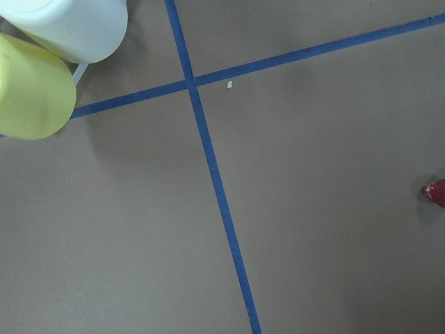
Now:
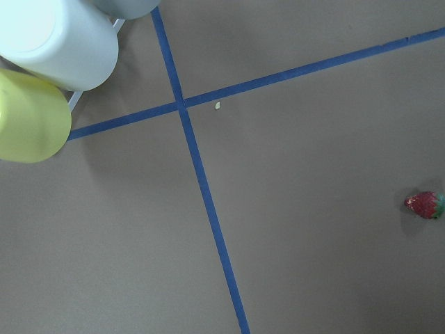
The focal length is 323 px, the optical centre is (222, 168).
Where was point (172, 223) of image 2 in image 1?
[179, 207]
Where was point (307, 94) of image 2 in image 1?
[324, 74]
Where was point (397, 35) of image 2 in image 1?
[420, 14]
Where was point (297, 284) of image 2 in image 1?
[308, 273]
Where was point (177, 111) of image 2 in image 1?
[187, 90]
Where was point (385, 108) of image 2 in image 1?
[405, 91]
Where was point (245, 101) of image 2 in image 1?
[258, 81]
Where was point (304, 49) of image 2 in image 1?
[322, 27]
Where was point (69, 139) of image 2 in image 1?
[72, 117]
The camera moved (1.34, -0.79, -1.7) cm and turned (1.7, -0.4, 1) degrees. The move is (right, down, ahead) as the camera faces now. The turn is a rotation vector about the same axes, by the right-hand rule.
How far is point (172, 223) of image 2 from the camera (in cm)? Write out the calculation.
In image 1: (179, 207)
Lens distortion: small
Without the rotation = (179, 207) rotated by (-1.7, 0.4, -1) degrees = (182, 217)
Parallax in x = 182 − 172 = 10 px
Pixels from centre = 182 − 222 = -40 px
Depth = (focal length × move right − pixels from centre × move ahead) ÷ parallax = (323 × 1.34 − (-40) × (-1.7)) ÷ 10 = (432.82 − 68) ÷ 10 = 364.82 ÷ 10 = 36.5 cm
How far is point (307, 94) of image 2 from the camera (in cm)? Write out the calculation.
In image 1: (324, 74)
Lens distortion: small
Without the rotation = (324, 74) rotated by (-1.7, 0.4, -1) degrees = (324, 82)
Parallax in x = 324 − 307 = 17 px
Pixels from centre = 324 − 222 = 102 px
Depth = (focal length × move right − pixels from centre × move ahead) ÷ parallax = (323 × 1.34 − 102 × (-1.7)) ÷ 17 = (432.82 − (-173.4)) ÷ 17 = 606.22 ÷ 17 = 35.7 cm
